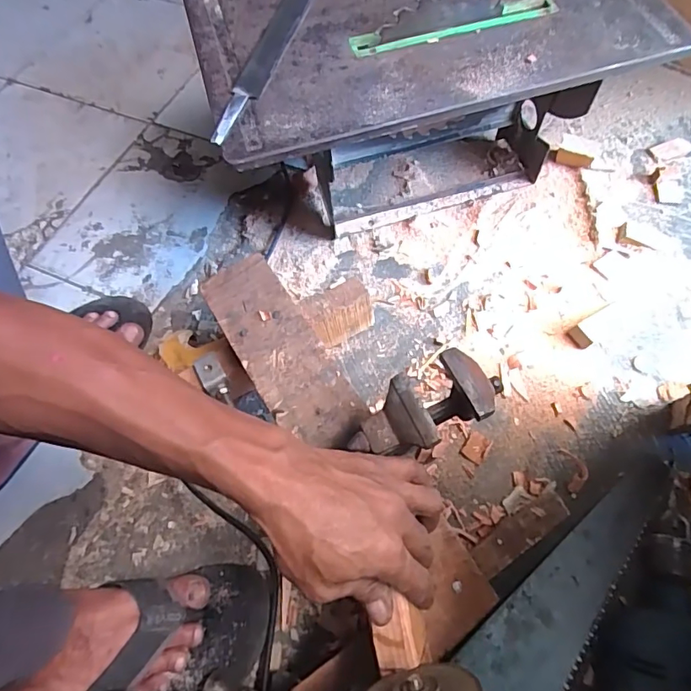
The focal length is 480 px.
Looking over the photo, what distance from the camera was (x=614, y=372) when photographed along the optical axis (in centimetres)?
56.9

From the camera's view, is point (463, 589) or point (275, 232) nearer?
point (463, 589)

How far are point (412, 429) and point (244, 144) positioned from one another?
29.4 cm

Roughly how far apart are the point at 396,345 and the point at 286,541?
1.097ft

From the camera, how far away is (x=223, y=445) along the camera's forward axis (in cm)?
31.0

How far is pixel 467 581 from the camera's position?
405 millimetres

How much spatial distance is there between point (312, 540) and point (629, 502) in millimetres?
380

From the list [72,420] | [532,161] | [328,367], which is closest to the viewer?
[72,420]

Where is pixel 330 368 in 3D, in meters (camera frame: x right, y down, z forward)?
(-0.014, 0.020, 0.486)

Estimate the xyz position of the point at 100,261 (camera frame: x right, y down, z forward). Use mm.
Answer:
(-334, -118, 673)

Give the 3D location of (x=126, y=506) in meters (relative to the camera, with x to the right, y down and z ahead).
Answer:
(-0.236, 0.171, 0.561)

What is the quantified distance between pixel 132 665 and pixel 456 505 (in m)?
0.333

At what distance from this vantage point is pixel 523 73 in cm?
45.2

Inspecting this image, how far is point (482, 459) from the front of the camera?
545 mm

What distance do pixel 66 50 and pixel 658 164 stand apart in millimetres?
1013

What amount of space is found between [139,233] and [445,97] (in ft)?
1.538

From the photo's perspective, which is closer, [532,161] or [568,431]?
[568,431]

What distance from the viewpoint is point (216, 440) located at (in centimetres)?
31.0

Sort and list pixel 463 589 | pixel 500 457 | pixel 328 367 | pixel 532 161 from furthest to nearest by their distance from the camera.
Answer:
pixel 532 161, pixel 500 457, pixel 328 367, pixel 463 589

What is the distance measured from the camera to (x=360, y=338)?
61.4cm

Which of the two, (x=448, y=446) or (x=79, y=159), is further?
(x=79, y=159)

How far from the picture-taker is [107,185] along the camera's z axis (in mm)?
725

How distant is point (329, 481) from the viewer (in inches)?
12.79
